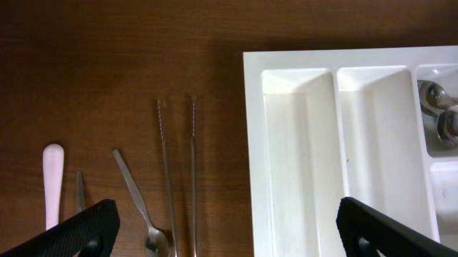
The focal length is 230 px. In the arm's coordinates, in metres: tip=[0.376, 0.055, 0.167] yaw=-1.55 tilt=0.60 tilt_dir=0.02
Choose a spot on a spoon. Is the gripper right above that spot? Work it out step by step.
Spoon: at (156, 243)
Going straight down, the gripper lands at: (228, 179)
Offset right in the picture: about -0.079 m
Offset up in the picture: about -0.071 m
Picture right, in the arm's axes = (cos(yaw), sin(yaw)) = (cos(-1.55), sin(-1.55)) = (0.021, -1.000)
Picture up, in the arm's axes = (-sin(yaw), cos(yaw)) = (1.000, 0.021)
Move = offset right * picture right + offset up * picture up = -0.079 * (0.021, -1.000) + (-0.071) * (1.000, 0.021) = (-0.073, 0.078) m
Goal = tip + move = (0.376, 0.055) + (-0.073, 0.078) = (0.303, 0.133) m
Distance to move = sqrt((-0.073)^2 + 0.078^2) = 0.107 m
Lined up (within 0.02 m)? 0.107 >= 0.02, so no
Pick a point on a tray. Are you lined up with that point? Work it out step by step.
Tray: at (342, 141)
Going straight down, the gripper lands at: (228, 179)
Offset right in the picture: about 0.112 m
Offset up in the picture: about 0.042 m
Picture right, in the arm's axes = (cos(yaw), sin(yaw)) = (cos(-1.55), sin(-1.55)) = (0.021, -1.000)
Picture up, in the arm's axes = (-sin(yaw), cos(yaw)) = (1.000, 0.021)
Move = offset right * picture right + offset up * picture up = 0.112 * (0.021, -1.000) + 0.042 * (1.000, 0.021) = (0.044, -0.111) m
Goal = tip + move = (0.376, 0.055) + (0.044, -0.111) = (0.420, -0.056) m
Distance to move = sqrt(0.044^2 + (-0.111)^2) = 0.119 m
Lined up (within 0.02 m)? 0.119 >= 0.02, so no
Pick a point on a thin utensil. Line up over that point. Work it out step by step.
Thin utensil: at (162, 138)
Going straight down, the gripper lands at: (228, 179)
Offset right in the picture: about -0.077 m
Offset up in the picture: about 0.047 m
Picture right, in the arm's axes = (cos(yaw), sin(yaw)) = (cos(-1.55), sin(-1.55)) = (0.021, -1.000)
Picture up, in the arm's axes = (-sin(yaw), cos(yaw)) = (1.000, 0.021)
Move = offset right * picture right + offset up * picture up = -0.077 * (0.021, -1.000) + 0.047 * (1.000, 0.021) = (0.045, 0.078) m
Goal = tip + move = (0.376, 0.055) + (0.045, 0.078) = (0.421, 0.133) m
Distance to move = sqrt(0.045^2 + 0.078^2) = 0.090 m
Lined up already (within 0.02 m)? 0.090 >= 0.02, so no
